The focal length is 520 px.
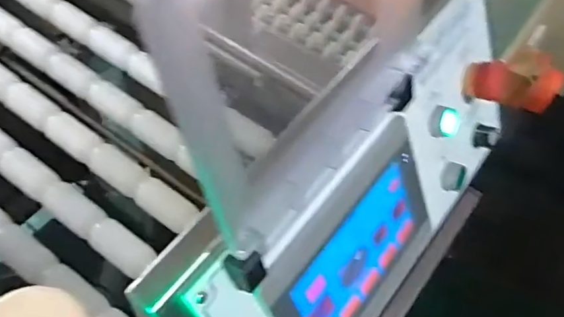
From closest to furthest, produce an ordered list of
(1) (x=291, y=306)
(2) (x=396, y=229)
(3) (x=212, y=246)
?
(3) (x=212, y=246) < (1) (x=291, y=306) < (2) (x=396, y=229)

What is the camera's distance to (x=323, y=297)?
1.330 feet

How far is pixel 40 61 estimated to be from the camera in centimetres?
83.3

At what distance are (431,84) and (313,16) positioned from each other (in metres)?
0.50

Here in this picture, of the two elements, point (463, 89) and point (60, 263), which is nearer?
point (463, 89)

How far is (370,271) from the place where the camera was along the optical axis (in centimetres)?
45.1

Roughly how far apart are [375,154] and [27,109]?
559 millimetres

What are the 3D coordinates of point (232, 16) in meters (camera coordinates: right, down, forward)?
(-0.067, -0.189, 0.709)

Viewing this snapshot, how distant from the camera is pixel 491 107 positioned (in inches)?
22.90

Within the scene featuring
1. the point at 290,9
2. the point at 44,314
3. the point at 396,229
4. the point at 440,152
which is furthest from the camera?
the point at 290,9

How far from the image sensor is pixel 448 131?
0.49m

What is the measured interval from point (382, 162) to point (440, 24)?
0.486ft

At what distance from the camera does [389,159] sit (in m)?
0.44

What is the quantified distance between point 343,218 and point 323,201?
35 mm

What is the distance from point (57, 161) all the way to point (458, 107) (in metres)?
0.53

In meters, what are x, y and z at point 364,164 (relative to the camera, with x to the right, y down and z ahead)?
(0.065, 0.006, 0.408)

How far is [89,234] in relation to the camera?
64.9 cm

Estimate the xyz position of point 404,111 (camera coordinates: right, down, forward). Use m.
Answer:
(0.105, -0.039, 0.451)

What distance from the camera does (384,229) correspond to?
45.6 cm

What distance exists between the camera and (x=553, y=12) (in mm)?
1137

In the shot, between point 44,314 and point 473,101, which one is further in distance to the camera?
point 473,101

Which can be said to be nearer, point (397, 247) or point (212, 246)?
point (212, 246)

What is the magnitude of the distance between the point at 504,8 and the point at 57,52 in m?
0.88
